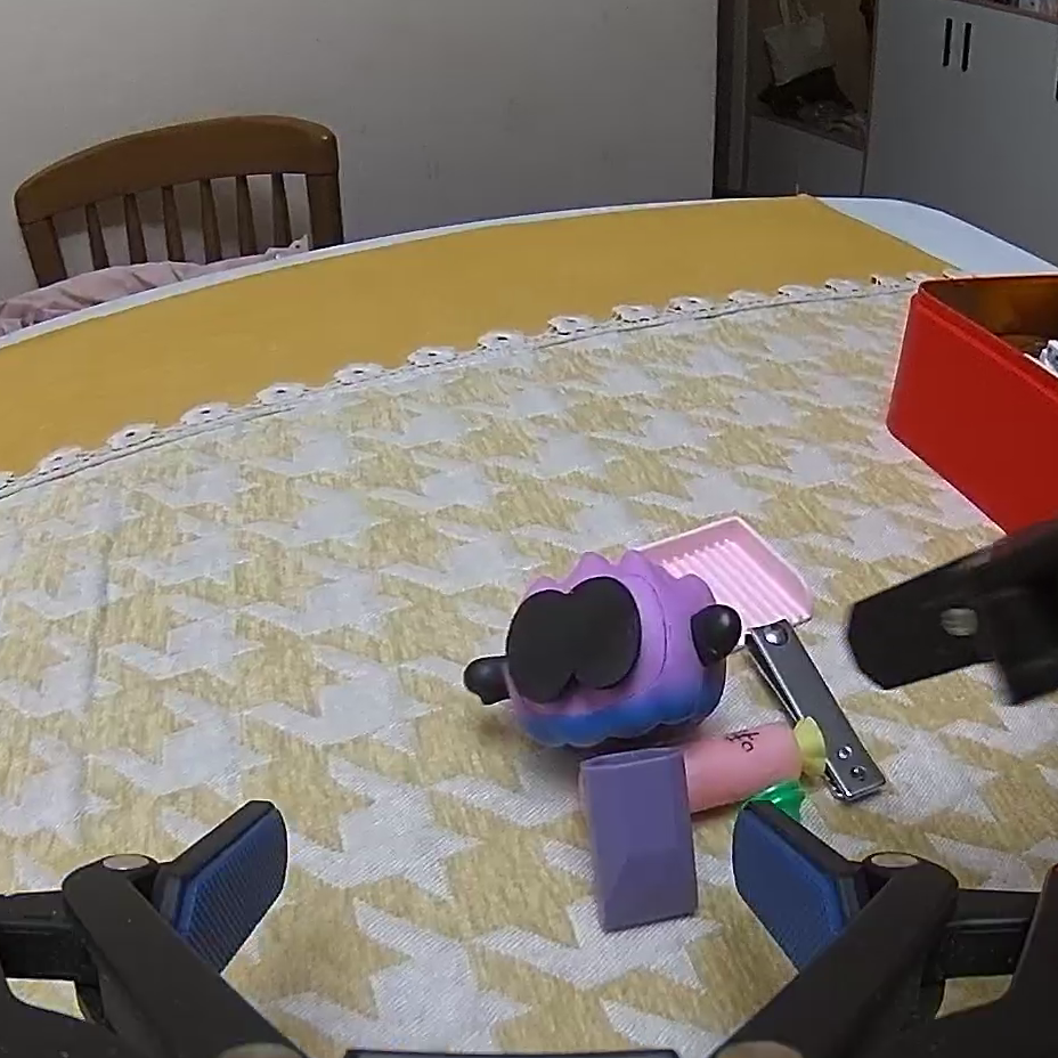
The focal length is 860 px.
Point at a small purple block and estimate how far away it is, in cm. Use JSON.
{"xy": [635, 795], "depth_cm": 17.3}
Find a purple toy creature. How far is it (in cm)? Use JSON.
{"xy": [617, 650], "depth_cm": 17.9}
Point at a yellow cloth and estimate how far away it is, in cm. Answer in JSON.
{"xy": [65, 388], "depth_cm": 38.9}
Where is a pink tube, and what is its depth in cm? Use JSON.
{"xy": [724, 768], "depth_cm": 19.1}
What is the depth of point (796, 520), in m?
0.283
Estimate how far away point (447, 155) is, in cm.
111.7
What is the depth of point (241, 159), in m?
0.890
